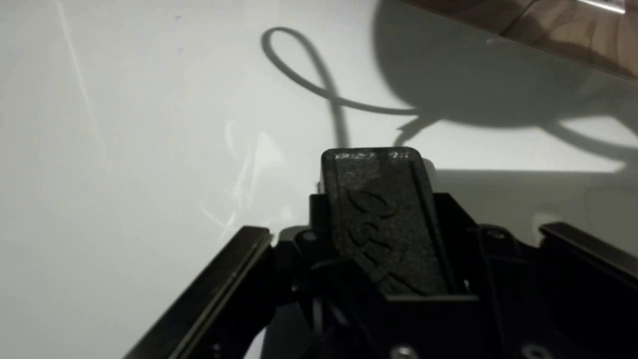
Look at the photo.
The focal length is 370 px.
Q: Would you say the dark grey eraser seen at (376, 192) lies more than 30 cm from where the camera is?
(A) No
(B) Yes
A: (A) No
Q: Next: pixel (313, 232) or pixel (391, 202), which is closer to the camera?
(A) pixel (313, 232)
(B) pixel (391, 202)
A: (A) pixel (313, 232)
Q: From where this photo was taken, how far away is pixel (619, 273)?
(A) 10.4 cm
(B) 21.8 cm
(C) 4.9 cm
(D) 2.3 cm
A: (A) 10.4 cm
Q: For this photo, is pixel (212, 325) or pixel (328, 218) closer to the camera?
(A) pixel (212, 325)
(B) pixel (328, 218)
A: (A) pixel (212, 325)
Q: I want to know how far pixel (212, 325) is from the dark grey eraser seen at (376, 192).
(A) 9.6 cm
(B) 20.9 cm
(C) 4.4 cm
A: (A) 9.6 cm
